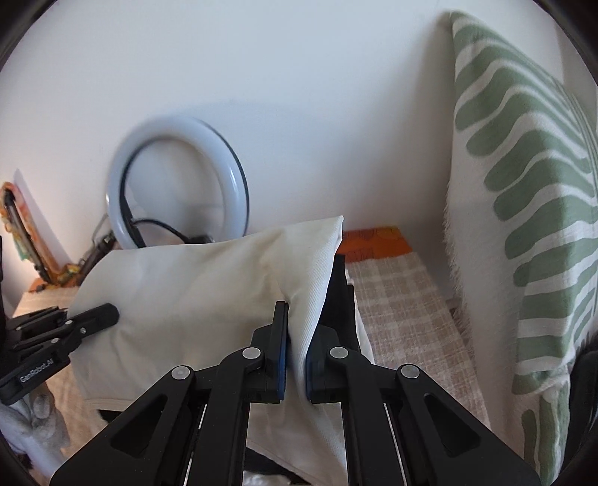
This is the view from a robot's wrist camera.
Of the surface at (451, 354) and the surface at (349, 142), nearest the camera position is the surface at (451, 354).
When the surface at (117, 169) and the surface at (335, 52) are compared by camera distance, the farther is the surface at (117, 169).
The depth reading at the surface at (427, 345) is 206 millimeters.
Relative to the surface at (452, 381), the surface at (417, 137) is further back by 120 millimeters.
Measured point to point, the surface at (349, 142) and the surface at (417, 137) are 116 millimeters apart.
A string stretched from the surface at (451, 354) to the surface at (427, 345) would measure 35 millimeters.
